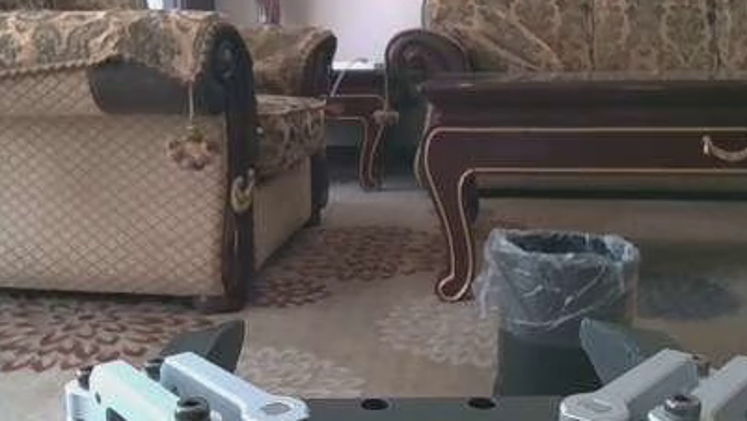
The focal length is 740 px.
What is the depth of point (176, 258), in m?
1.60
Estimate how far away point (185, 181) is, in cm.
161.6
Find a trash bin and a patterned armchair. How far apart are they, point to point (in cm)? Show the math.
Trash bin: pixel (546, 278), depth ≈ 111.1 cm
Patterned armchair: pixel (75, 138), depth ≈ 163.5 cm
Difference in the image plane ≈ 95.6 cm
Depth difference = 163.5 - 111.1 = 52.4 cm
Straight-line distance = sqrt(difference in the image plane^2 + depth difference^2) = sqrt(95.6^2 + 52.4^2) = 109.0 cm
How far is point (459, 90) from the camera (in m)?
1.60
